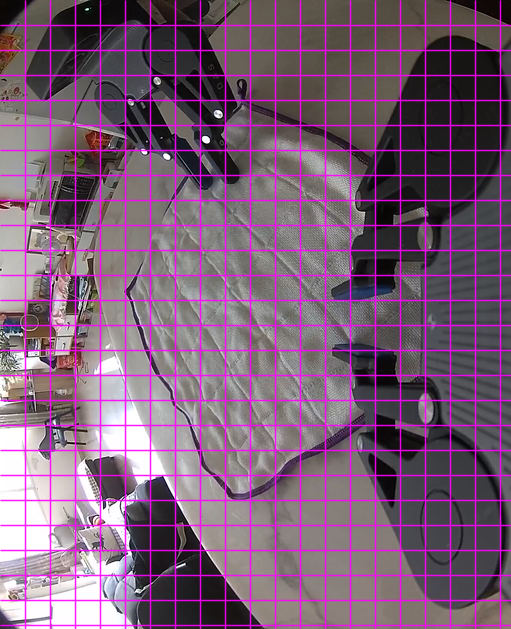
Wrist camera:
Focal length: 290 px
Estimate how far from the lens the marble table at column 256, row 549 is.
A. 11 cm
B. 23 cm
B

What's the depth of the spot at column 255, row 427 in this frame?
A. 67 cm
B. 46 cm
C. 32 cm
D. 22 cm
D

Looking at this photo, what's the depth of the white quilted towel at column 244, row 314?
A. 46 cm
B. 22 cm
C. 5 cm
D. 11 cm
B

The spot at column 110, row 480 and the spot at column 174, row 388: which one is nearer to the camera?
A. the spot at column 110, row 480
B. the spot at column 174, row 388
B

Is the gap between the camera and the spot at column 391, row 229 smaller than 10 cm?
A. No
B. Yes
B

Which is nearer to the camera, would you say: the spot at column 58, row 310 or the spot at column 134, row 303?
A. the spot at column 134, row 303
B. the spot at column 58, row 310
A

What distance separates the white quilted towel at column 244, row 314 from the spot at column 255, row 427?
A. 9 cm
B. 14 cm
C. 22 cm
A

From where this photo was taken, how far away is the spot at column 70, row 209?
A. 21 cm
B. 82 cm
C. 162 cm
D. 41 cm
C

